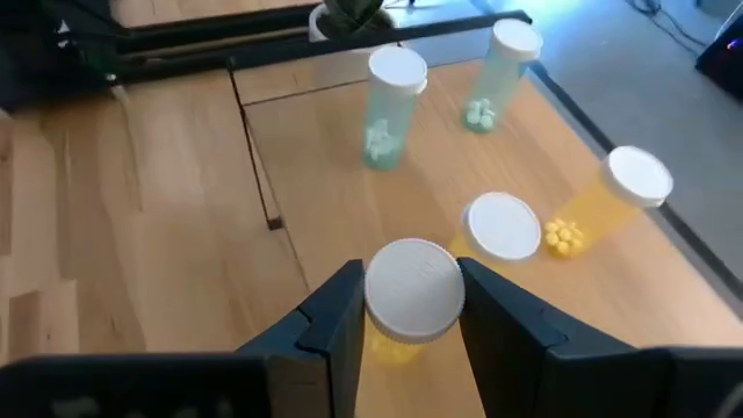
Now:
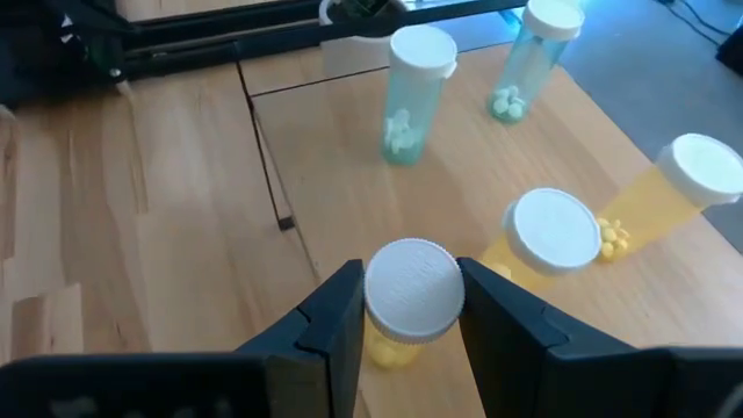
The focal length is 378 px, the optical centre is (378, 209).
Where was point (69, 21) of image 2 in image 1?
[65, 27]
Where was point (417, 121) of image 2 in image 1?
[394, 131]
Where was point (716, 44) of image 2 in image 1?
[696, 55]
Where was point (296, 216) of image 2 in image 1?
[284, 218]
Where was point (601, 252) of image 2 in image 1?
[556, 249]
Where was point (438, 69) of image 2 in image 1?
[410, 86]
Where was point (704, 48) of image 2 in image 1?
[683, 58]
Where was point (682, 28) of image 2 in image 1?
[663, 38]
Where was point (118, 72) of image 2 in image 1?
[114, 76]
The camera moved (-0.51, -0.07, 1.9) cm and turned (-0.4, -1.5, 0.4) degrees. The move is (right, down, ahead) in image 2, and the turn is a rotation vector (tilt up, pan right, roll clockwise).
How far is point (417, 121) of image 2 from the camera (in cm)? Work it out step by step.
Match in image 1: (394, 131)
Lens distortion: small
Corrected for the turn = (394, 131) rotated by (0.4, 1.5, -0.4) degrees = (403, 128)
Disparity in x = 403 − 417 = -14 px
Pixels from centre = 403 − 378 = 25 px
Depth = (focal length × move right − pixels from centre × move ahead) / disparity = (378 × (-0.51) − 25 × 1.9) / (-14) = (-192.78 − 47.5) / (-14) = -240.28 / (-14) = 17.2 cm
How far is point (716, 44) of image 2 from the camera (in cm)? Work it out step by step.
Match in image 1: (696, 55)
Lens distortion: small
Corrected for the turn = (696, 55) rotated by (0.4, 1.5, -0.4) degrees = (713, 46)
Disparity in x = 713 − 716 = -3 px, too small to triangulate
Depth ≈ 207.8 cm
